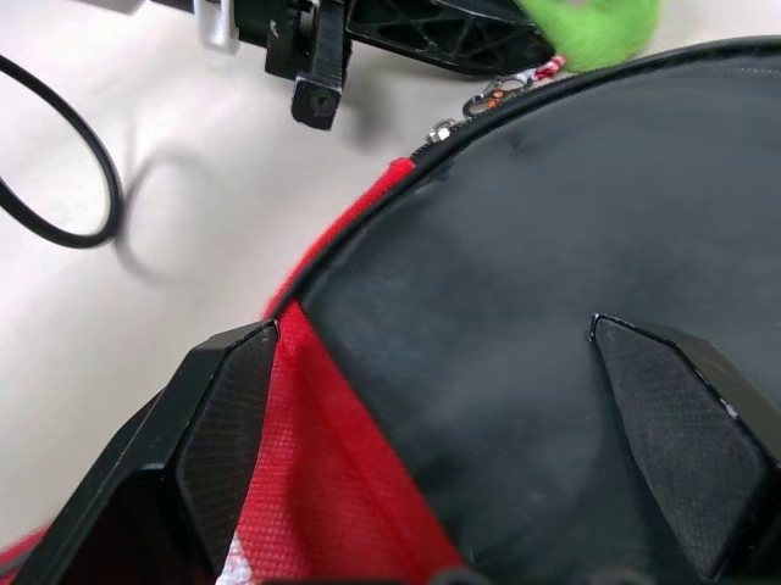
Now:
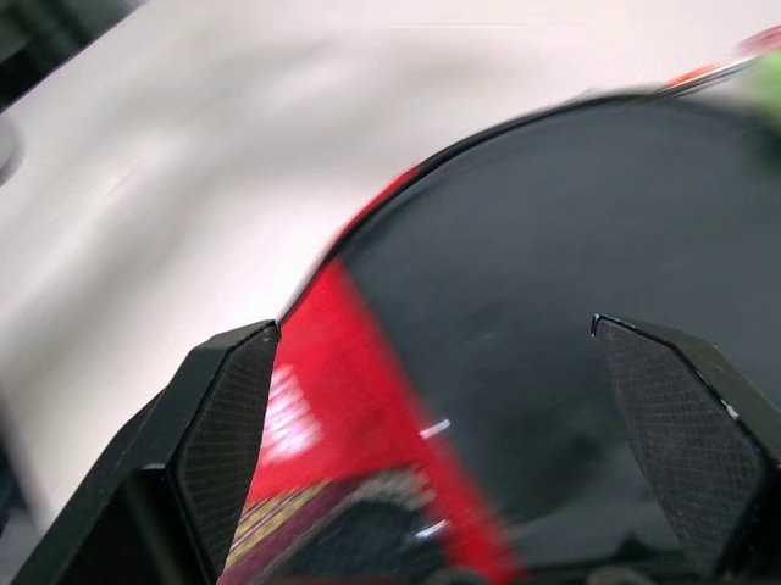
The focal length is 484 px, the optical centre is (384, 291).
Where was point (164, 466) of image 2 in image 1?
on the gripper
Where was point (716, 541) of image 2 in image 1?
on the gripper
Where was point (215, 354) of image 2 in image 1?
on the gripper
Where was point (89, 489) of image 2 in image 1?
on the gripper
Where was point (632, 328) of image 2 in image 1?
on the gripper
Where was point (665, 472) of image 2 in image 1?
on the gripper
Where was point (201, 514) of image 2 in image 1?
on the gripper
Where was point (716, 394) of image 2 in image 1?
on the gripper
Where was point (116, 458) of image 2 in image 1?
on the gripper
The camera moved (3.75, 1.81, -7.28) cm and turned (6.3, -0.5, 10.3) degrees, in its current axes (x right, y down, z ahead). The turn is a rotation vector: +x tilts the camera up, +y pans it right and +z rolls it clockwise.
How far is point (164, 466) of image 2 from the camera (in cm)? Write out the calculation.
Match in image 1: it moves with the camera, so can't triangulate
Estimated depth ~ 5.8 cm
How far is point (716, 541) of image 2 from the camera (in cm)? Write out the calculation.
Match in image 1: it moves with the camera, so can't triangulate
Estimated depth ~ 6.6 cm
